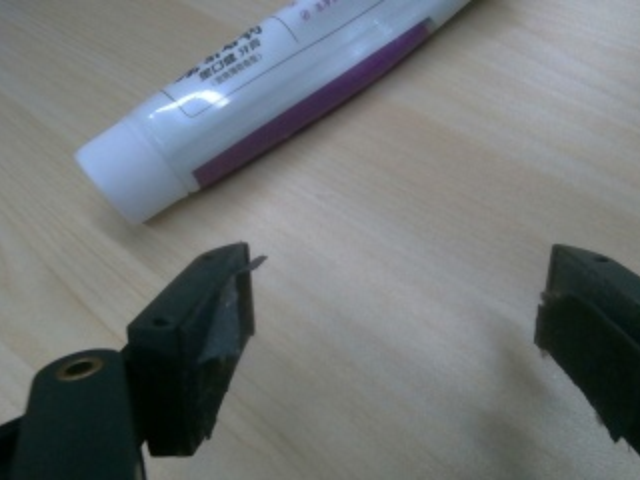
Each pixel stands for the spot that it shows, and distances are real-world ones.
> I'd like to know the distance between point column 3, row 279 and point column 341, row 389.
approximately 4.5 inches
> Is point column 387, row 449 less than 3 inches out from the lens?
nope
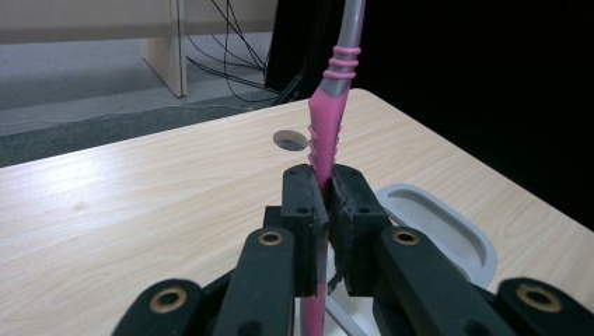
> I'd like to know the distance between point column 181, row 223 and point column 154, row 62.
approximately 66.8 inches
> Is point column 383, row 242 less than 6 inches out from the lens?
yep
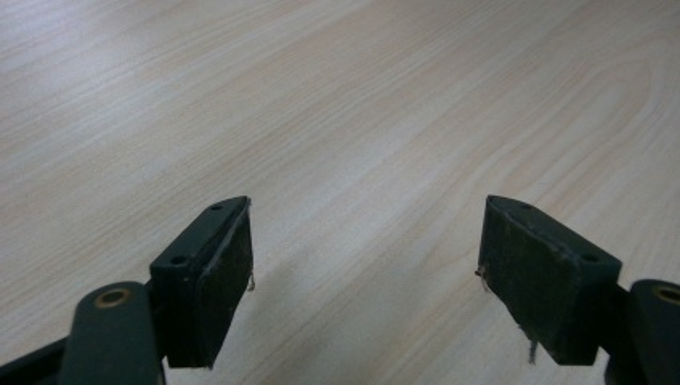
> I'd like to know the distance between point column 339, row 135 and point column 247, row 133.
approximately 1.5 inches
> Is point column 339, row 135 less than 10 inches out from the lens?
yep
